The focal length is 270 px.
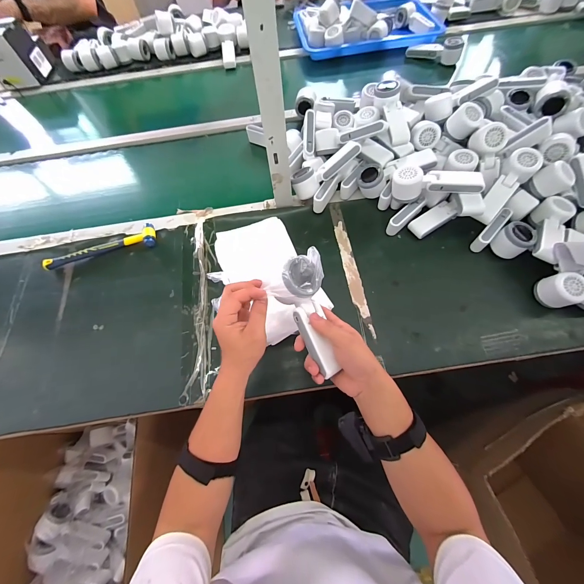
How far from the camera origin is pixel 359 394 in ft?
1.221

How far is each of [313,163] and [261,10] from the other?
0.325 m

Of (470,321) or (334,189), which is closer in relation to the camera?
(470,321)

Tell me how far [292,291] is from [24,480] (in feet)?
2.867

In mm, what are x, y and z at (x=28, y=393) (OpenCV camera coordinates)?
(-487, 188, 506)

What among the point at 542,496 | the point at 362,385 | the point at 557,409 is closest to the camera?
the point at 362,385

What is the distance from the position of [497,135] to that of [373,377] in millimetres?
560

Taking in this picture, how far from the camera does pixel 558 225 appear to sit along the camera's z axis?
1.785 feet

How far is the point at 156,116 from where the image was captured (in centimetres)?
178.2

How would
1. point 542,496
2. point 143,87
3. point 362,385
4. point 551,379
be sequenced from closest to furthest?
point 362,385
point 542,496
point 551,379
point 143,87

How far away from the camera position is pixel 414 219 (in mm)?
598

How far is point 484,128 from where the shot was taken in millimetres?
559

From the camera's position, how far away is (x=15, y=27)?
87.2 centimetres

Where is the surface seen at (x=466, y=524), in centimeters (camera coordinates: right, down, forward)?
(21.2, 28.3, 33.3)

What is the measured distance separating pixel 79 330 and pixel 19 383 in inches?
5.10

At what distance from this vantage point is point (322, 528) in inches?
17.67

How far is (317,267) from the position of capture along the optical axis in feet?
1.252

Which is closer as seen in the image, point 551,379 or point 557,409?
point 557,409

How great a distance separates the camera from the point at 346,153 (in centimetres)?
59.5

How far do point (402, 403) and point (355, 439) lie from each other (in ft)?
0.302

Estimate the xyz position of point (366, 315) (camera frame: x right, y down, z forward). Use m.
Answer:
(0.146, 0.046, 0.533)

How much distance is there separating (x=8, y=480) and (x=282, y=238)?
0.862 m
